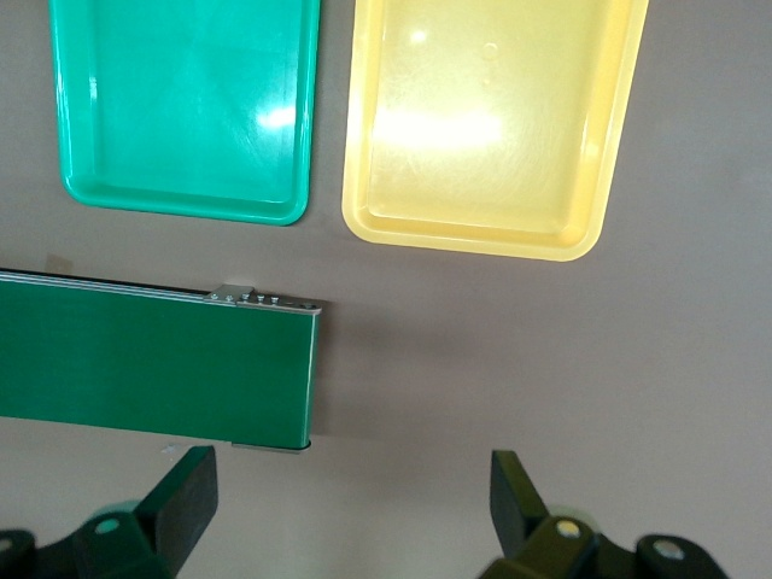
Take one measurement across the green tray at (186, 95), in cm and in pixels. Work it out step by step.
Real size ≈ 25.1 cm
Edges: (58, 112), (311, 112)
Apparent size = 311 − 58 = 253 px
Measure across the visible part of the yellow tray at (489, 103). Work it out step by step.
Real size ≈ 26.5 cm
Edges: (348, 112), (620, 131)
Apparent size = √((620 − 348)² + (131 − 112)²) = 273 px
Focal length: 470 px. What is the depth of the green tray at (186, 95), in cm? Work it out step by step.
Distance = focal length × real size / apparent size = 470 × 25.1 / 253 = 46.6 cm
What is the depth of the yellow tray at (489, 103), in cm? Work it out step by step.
Distance = focal length × real size / apparent size = 470 × 26.5 / 273 = 45.6 cm
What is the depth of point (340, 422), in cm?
56.3
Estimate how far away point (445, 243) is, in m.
0.485
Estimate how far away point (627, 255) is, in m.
0.507
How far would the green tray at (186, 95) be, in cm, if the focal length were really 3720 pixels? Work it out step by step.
Distance = focal length × real size / apparent size = 3720 × 25.1 / 253 = 369.1 cm
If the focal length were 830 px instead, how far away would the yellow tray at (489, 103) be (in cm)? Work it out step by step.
Distance = focal length × real size / apparent size = 830 × 26.5 / 273 = 80.6 cm
